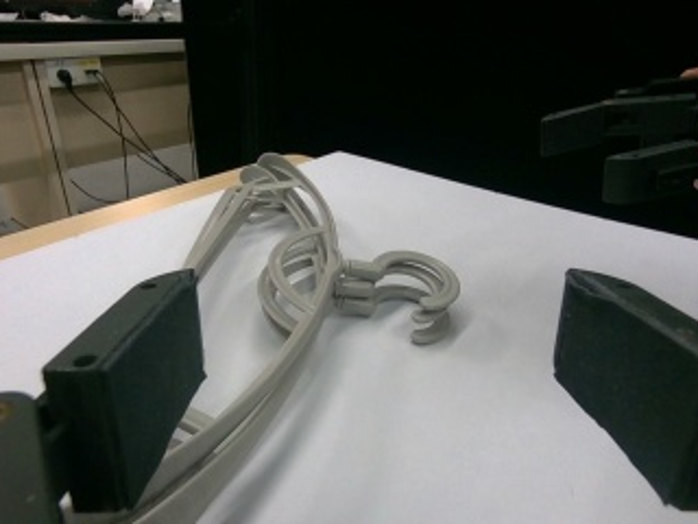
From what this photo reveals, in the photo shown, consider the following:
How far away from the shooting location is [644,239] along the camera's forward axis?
19.63 inches

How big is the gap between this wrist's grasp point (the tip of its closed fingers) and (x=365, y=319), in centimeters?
23.7

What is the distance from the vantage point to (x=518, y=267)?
17.03 inches

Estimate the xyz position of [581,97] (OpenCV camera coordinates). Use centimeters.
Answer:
(43.4, -30.8, 88.7)

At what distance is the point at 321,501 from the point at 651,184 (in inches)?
8.53

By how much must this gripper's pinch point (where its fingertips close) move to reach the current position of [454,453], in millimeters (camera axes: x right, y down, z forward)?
(48, 93, 135)

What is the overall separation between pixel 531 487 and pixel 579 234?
0.338 meters

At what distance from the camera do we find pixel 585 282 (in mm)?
91

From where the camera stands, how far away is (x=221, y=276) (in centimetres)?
38.9

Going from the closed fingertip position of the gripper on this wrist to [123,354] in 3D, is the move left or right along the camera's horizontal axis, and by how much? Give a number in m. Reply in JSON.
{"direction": "left", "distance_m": 0.041}

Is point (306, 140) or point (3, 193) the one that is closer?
point (306, 140)

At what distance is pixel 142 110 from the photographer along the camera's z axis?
1.730m

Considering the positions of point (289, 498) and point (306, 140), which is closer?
point (289, 498)

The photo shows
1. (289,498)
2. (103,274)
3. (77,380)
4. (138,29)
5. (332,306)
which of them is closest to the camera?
(77,380)

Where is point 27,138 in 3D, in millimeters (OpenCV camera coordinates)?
(-1037, -397, 1499)

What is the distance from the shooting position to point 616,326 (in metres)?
0.083

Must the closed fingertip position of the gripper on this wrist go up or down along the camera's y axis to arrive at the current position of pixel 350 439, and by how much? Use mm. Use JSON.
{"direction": "down", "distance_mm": 87}

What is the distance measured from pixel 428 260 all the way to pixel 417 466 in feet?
0.531

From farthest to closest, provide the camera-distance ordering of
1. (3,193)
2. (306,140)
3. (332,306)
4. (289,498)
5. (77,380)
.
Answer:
(3,193)
(306,140)
(332,306)
(289,498)
(77,380)

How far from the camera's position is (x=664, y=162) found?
0.733ft

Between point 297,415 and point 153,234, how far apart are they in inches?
10.50

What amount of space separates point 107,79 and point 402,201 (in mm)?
1475

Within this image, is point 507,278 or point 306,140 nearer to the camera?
point 507,278

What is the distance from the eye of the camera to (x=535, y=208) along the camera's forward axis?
561 mm

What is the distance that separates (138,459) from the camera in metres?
0.072

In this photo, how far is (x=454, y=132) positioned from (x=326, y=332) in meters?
0.860

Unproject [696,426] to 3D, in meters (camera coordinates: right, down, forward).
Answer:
(0.050, 0.024, 0.068)
